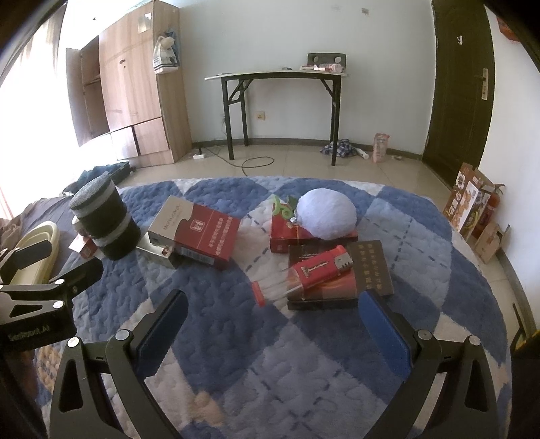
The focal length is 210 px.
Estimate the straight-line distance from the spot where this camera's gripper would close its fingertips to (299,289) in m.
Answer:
0.039

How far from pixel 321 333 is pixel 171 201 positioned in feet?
0.682

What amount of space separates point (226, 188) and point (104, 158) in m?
2.424

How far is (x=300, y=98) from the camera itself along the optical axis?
5.338ft

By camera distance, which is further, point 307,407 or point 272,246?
point 272,246

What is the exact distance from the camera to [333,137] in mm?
1449

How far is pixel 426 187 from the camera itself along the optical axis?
1342 millimetres

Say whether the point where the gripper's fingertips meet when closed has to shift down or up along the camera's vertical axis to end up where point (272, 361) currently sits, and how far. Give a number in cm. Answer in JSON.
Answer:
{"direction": "down", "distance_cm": 6.5}

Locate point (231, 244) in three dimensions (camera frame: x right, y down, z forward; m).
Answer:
(-0.042, 0.010, 0.219)

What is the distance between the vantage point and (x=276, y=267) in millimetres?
216

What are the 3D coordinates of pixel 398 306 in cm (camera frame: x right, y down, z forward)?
(11.8, 6.6, 16.4)

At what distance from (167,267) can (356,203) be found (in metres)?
0.259

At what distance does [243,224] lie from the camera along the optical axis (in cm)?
27.0

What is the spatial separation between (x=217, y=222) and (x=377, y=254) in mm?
168

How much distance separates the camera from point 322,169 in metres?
1.523

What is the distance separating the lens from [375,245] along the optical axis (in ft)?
0.599

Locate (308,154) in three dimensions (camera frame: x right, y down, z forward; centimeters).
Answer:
(31.9, -69.6, 173.4)

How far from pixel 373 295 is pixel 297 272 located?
0.078m

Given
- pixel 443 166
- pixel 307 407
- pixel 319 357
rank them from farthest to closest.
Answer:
pixel 443 166
pixel 319 357
pixel 307 407

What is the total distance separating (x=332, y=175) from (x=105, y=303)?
1.516 m

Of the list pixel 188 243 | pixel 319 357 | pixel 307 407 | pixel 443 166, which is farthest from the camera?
pixel 443 166

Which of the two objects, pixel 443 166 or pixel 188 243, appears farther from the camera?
pixel 443 166

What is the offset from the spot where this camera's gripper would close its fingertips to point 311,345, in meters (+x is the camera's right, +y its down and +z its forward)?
(0.032, 0.054, 0.026)

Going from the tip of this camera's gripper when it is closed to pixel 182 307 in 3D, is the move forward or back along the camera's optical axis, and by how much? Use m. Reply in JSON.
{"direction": "back", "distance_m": 0.031}

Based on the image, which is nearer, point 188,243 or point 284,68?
point 188,243

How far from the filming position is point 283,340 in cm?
16.1

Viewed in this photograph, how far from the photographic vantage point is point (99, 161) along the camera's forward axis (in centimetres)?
174.3
